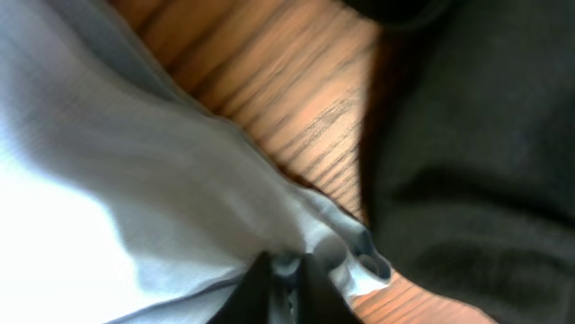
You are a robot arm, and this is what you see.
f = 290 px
Q: In the image from the wrist camera, what shift lines the gripper up on the black garment at (470,171) in mm?
A: right by 70, up by 22
Q: Please estimate how far the black garment at (470,171) lies ahead of the gripper tips along its pointing axis. I need it in mm. Leave out the unit.
A: 26
